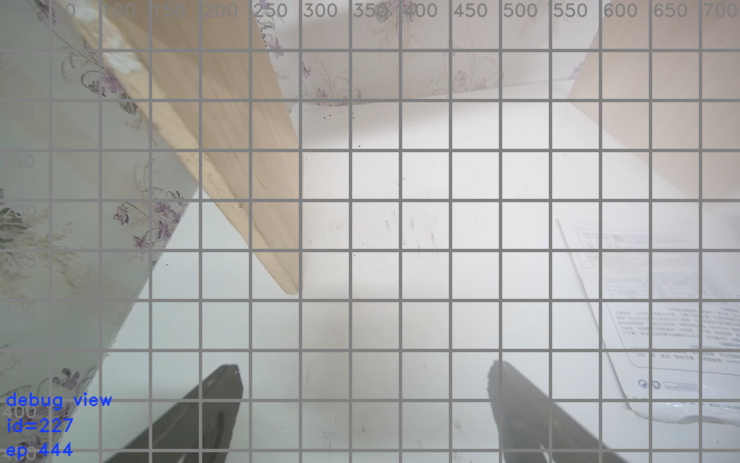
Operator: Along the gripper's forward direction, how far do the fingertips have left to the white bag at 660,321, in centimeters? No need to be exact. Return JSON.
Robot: {"result_cm": 7}
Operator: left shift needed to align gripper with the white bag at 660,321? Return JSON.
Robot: {"result": false}
